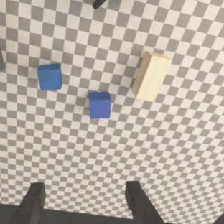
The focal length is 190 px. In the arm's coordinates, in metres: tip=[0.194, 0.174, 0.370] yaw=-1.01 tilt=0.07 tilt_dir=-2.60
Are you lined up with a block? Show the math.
Block: at (100, 105)
Going straight down, the gripper lands at: (83, 75)
Offset right in the picture ≈ 0.033 m
Offset up in the picture ≈ -0.048 m
Picture right, in the arm's axes = (cos(yaw), sin(yaw)) = (cos(-1.01), sin(-1.01)) = (0.532, -0.847)
Picture up, in the arm's axes = (-sin(yaw), cos(yaw)) = (0.847, 0.532)
Move = offset right * picture right + offset up * picture up = 0.033 * (0.532, -0.847) + (-0.048) * (0.847, 0.532) = (-0.023, -0.053) m
Target = tip + move = (0.194, 0.174) + (-0.023, -0.053) = (0.171, 0.121) m
Distance to move = sqrt((-0.023)^2 + (-0.053)^2) = 0.058 m
Lined up (within 0.02 m)? 0.058 >= 0.02, so no
